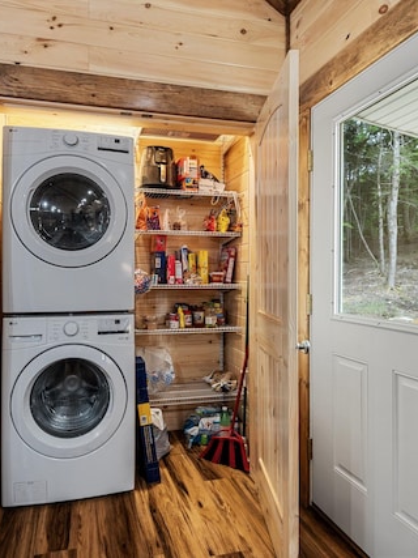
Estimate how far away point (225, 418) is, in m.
2.59
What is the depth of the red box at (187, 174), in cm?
270.3
